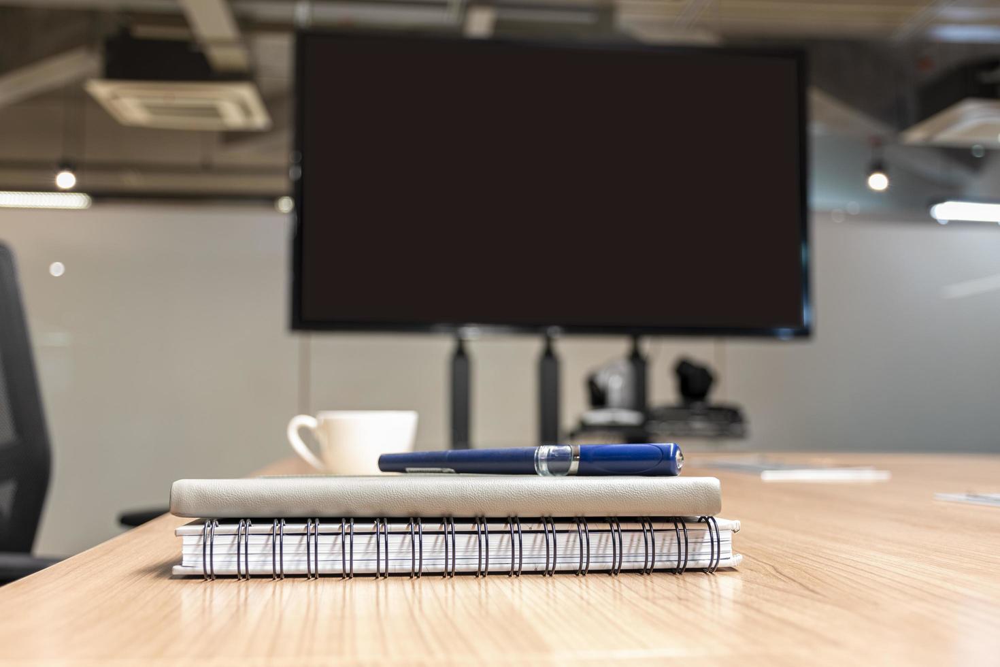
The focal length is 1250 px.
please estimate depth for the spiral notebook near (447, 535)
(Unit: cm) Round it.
From where the picture was taken, the spiral notebook near (447, 535) is about 54 centimeters away.
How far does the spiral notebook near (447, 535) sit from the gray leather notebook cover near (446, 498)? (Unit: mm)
Measured point to point, the gray leather notebook cover near (446, 498) and the spiral notebook near (447, 535) are 23 millimeters apart.
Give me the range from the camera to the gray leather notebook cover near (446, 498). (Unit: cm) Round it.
The estimated depth of the gray leather notebook cover near (446, 498) from the camera is 52 centimeters.
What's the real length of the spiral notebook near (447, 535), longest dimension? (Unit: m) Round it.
Lengthwise, the spiral notebook near (447, 535) comes in at around 0.24 meters.
